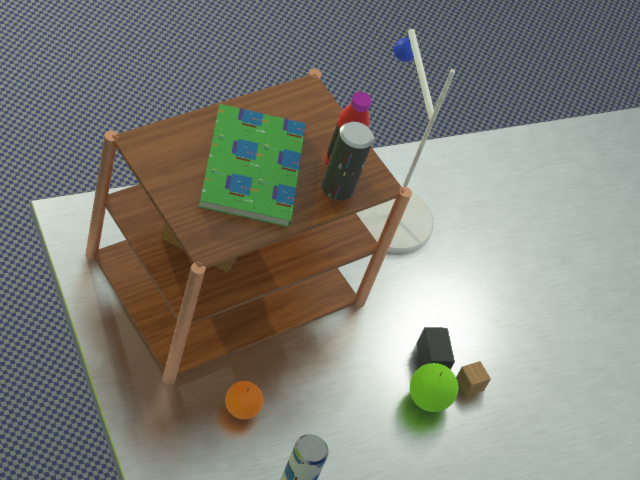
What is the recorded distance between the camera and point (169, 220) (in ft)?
7.164

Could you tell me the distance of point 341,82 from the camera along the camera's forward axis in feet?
12.435

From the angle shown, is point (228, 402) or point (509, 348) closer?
point (228, 402)

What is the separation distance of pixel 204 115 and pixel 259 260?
0.822ft

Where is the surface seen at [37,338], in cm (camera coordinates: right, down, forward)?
(-60.3, 21.0, 311.3)

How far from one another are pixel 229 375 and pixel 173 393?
10.2cm

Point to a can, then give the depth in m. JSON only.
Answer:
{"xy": [347, 160], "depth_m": 2.204}

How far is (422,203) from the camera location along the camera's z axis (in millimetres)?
2719

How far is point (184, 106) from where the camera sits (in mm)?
3616

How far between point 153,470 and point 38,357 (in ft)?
2.911

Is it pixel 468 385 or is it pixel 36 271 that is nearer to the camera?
pixel 468 385

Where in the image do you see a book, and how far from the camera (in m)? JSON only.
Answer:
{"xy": [253, 165], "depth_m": 2.266}

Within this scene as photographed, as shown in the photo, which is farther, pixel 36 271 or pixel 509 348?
pixel 36 271

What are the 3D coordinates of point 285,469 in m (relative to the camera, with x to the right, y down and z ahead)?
(-0.053, 0.355, 2.252)

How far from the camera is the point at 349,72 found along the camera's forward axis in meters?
3.820

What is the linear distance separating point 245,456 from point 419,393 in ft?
1.016

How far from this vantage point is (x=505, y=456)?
243.3cm

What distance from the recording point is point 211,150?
226.5 centimetres

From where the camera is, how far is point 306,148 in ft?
7.660
